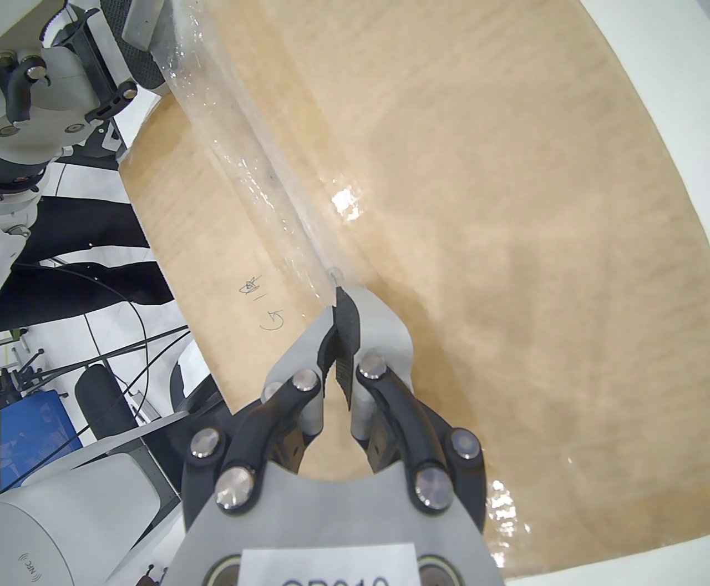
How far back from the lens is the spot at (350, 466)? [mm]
Roughly 146 mm.
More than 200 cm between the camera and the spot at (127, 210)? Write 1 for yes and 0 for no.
0
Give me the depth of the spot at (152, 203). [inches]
Roughly 7.1 in.
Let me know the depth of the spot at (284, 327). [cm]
Roughly 16.2 cm.
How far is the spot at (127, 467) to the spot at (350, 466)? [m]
Roughly 0.572 m.
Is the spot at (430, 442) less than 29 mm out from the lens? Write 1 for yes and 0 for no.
0
